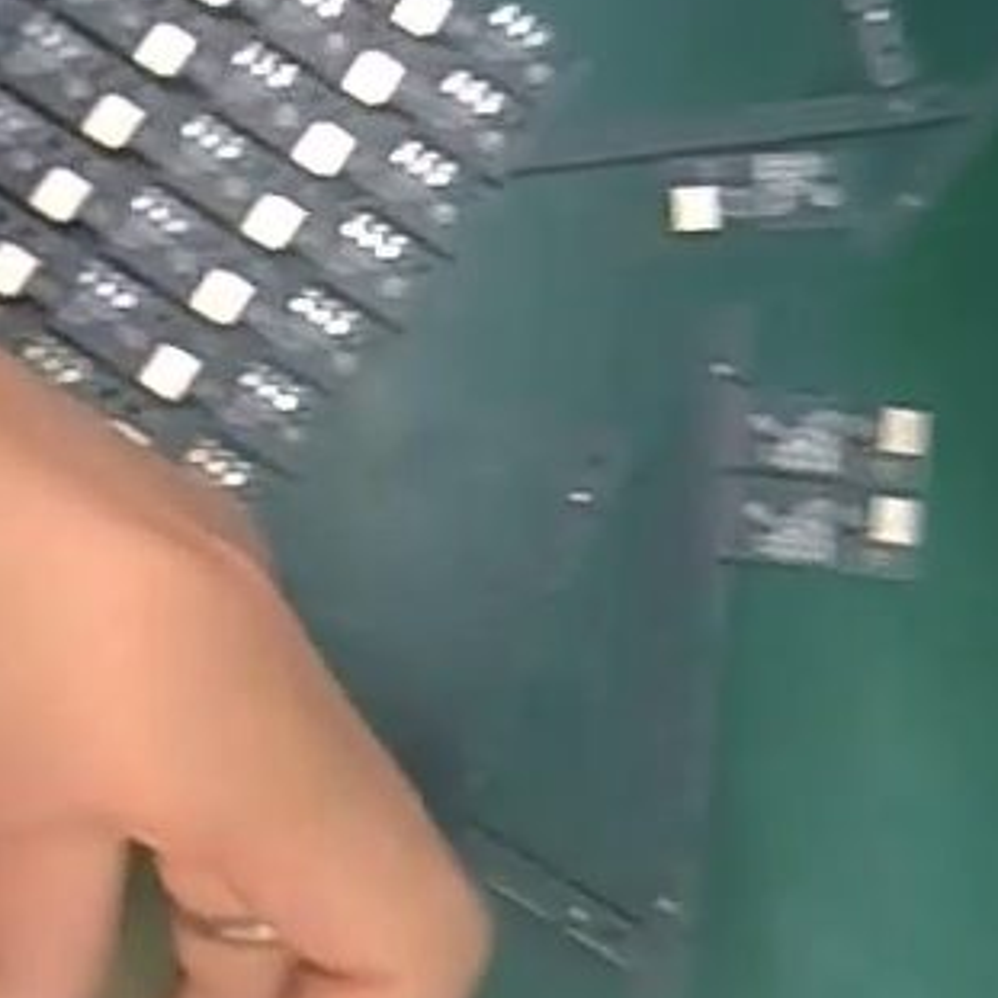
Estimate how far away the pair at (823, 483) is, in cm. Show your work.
Opposite edges: (714, 465), (931, 465)
Physical span ~ 2.9 cm
Span in the image = 931 - 714 = 217 px
Focal length ~ 1800 px
Depth = focal length * physical span / span in the image = 1800 * 2.9 / 217 = 24.1 cm
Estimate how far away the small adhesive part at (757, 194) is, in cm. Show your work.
Opposite edges: (665, 201), (847, 186)
Physical span ~ 2.5 cm
Span in the image = sqrt((847 - 665)**2 + (201 - 186)**2) = 183 px
Depth = focal length * physical span / span in the image = 1800 * 2.5 / 183 = 24.6 cm
